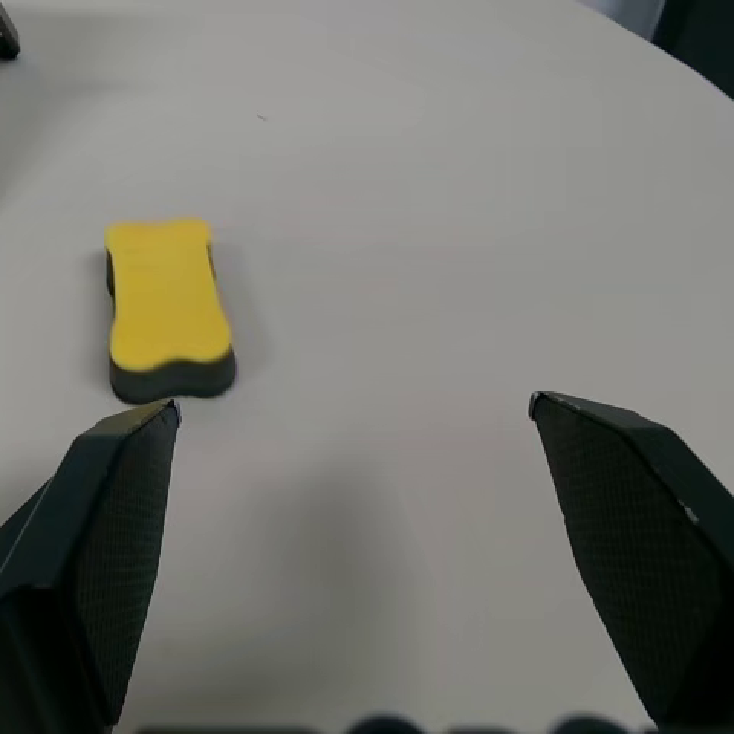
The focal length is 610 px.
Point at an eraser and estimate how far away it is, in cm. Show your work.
Pixel: (165, 311)
Edge pixels: (114, 315), (223, 308)
Span in the image = sqrt((223 - 114)^2 + (315 - 308)^2) = 109 px
Physical span: about 3.2 cm
Distance from the camera = focal length * physical span / span in the image = 610 * 3.2 / 109 = 17.9 cm
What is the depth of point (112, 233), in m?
0.196
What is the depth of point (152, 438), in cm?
8.7
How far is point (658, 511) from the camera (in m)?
0.069
